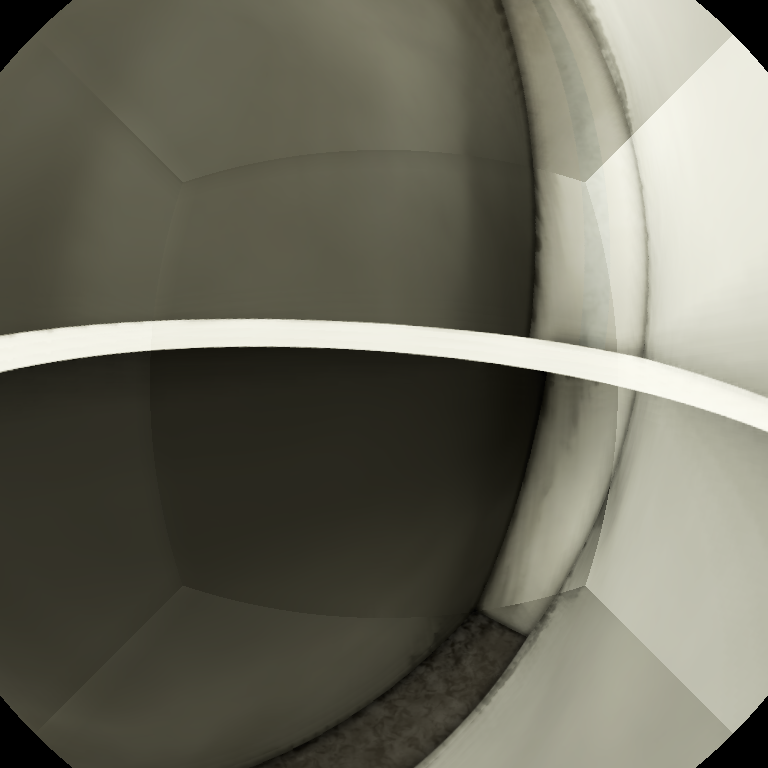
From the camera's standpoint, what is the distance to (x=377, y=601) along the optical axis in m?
0.292

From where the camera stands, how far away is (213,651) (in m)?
0.145

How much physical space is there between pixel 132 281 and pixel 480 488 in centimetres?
47.2

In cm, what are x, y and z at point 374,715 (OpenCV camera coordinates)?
(-2.2, 76.1, 37.5)

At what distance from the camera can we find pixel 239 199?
160 mm

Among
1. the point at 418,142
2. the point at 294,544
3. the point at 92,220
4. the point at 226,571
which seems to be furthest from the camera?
the point at 418,142

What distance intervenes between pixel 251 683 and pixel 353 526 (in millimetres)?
230

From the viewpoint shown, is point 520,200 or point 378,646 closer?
point 378,646

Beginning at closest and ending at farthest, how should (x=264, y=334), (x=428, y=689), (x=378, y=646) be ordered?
(x=264, y=334), (x=378, y=646), (x=428, y=689)

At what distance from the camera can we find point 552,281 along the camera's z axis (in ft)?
1.735

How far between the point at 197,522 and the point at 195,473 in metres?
0.033

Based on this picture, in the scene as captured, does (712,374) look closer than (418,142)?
Yes

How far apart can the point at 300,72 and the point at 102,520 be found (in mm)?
350

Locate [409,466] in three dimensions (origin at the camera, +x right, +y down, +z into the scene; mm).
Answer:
(24, 77, 270)

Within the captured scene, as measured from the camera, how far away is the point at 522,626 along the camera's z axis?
0.600m

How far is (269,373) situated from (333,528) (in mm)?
137

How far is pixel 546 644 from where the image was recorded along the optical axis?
0.720 ft

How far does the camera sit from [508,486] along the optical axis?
21.02 inches

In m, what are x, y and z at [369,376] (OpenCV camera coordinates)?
(-0.010, -0.005, 0.211)

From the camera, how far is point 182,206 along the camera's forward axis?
5.29 inches

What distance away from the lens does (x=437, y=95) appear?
0.256 m

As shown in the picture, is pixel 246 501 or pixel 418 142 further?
pixel 418 142

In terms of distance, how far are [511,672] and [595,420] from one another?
52.7 cm
